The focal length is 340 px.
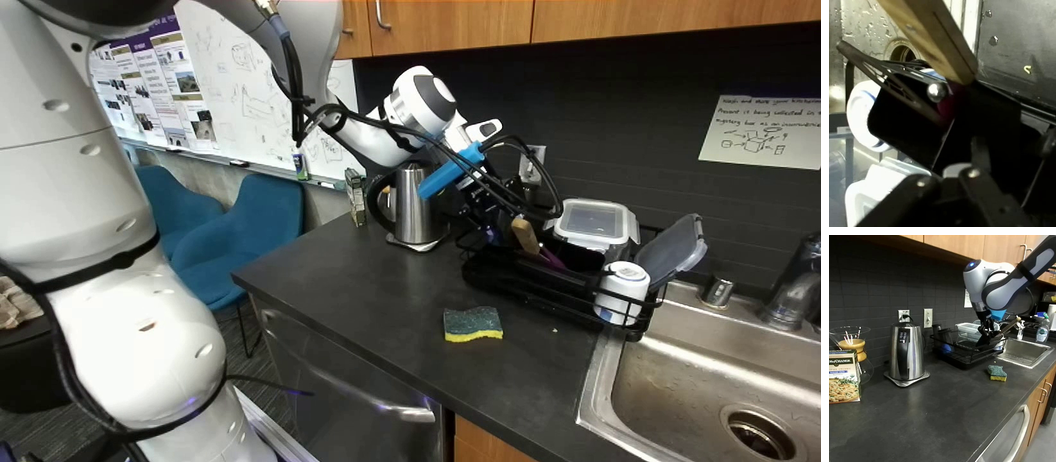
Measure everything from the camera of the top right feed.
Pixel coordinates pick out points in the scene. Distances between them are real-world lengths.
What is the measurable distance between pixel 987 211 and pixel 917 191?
0.093ft

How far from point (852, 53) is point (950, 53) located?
0.449 ft

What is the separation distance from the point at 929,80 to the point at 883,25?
1.603ft

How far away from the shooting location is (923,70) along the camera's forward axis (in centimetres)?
38.2

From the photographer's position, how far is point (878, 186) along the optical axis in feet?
0.946

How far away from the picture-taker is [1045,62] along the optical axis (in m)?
0.344

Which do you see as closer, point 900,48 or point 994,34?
point 994,34

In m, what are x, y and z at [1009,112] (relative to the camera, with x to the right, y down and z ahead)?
(0.039, -0.001, 0.192)

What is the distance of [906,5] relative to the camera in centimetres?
12.9

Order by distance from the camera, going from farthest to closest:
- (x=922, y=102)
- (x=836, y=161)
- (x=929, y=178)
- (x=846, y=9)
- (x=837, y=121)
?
(x=846, y=9), (x=836, y=161), (x=837, y=121), (x=922, y=102), (x=929, y=178)

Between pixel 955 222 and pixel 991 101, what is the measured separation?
97 millimetres

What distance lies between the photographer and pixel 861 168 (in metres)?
0.435

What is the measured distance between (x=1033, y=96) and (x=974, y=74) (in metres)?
0.201

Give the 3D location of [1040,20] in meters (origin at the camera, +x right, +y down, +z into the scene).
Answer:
(0.100, -0.095, 0.338)

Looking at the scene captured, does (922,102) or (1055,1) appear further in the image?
(1055,1)

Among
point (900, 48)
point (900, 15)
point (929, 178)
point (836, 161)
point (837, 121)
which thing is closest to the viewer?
point (929, 178)

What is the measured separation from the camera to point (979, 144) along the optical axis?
5.97 inches

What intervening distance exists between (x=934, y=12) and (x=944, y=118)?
123 millimetres

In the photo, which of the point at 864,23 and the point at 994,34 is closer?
the point at 994,34

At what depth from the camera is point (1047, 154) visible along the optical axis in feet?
0.581

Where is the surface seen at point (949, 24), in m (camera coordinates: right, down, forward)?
(0.003, -0.038, 0.146)

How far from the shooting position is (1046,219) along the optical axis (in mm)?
318

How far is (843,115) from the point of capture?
0.368 meters
